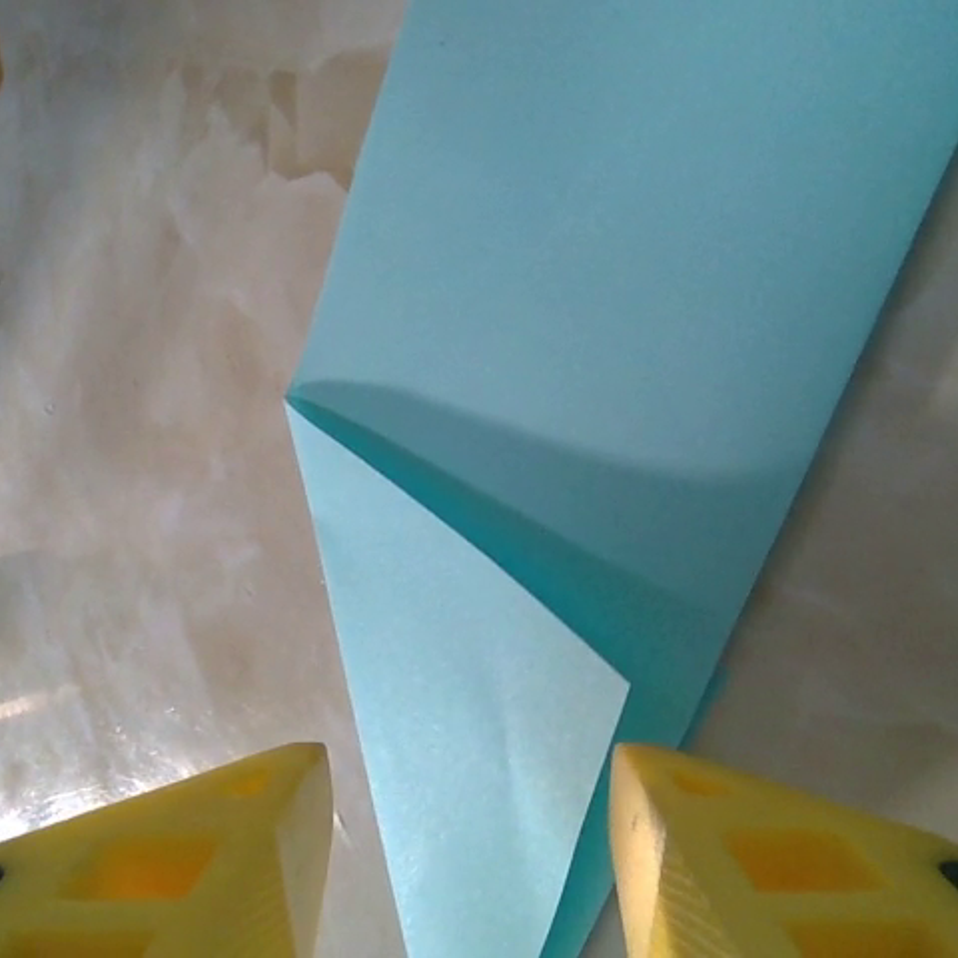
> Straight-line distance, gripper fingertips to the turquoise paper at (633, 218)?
approximately 8.0 cm
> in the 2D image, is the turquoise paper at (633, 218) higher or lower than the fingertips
higher
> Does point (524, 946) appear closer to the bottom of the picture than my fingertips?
yes
